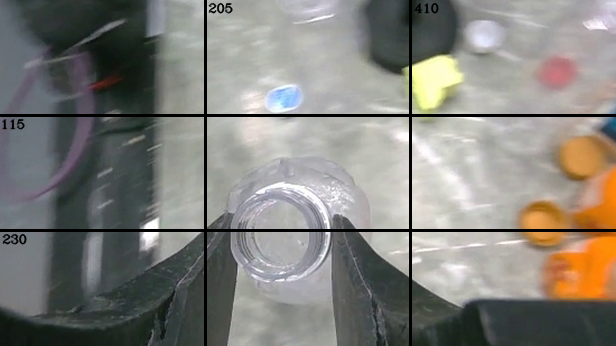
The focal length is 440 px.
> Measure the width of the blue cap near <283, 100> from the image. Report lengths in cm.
4.2 cm.
